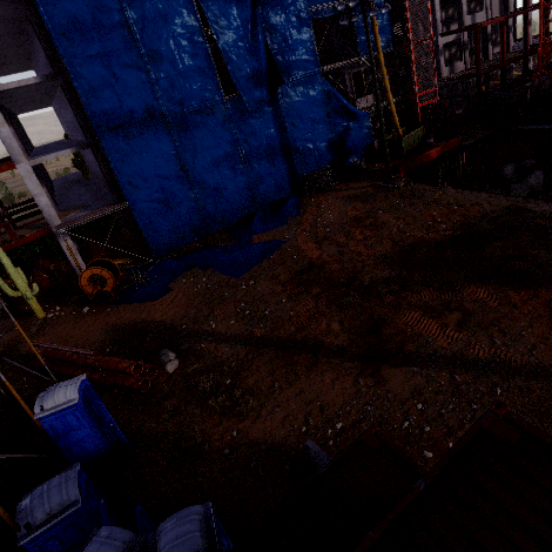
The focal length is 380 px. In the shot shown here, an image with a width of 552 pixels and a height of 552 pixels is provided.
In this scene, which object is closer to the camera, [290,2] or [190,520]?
[190,520]

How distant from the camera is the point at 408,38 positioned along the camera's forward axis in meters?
28.0

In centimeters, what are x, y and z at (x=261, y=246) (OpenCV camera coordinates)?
(-83, -181, 2178)

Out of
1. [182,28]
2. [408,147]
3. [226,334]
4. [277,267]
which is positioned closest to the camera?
[226,334]

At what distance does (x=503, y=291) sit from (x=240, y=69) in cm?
1978

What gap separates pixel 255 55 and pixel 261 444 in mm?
22431

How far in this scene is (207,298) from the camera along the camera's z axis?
18.6 meters

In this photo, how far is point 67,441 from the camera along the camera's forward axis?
1164cm

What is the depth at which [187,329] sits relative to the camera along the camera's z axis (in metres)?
16.8

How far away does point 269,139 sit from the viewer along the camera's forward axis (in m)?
25.8

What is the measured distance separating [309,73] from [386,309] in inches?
774

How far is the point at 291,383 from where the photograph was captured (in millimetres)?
12390

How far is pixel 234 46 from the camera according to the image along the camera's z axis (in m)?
22.3

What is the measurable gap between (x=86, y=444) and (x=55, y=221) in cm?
1542

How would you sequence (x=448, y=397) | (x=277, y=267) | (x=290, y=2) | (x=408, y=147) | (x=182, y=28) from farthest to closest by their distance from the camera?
(x=408, y=147), (x=290, y=2), (x=182, y=28), (x=277, y=267), (x=448, y=397)

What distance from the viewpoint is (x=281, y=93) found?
25077 millimetres

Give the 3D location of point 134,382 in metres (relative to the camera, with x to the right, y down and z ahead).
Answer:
(-4.87, 3.60, 13.73)

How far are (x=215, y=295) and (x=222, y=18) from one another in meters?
16.7

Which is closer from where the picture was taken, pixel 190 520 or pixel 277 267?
pixel 190 520

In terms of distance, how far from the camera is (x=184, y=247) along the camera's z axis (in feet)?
82.5

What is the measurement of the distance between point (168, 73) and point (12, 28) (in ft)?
39.6

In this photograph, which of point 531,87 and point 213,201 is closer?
point 213,201

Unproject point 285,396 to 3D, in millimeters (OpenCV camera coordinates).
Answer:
(328, 3639, 12021)
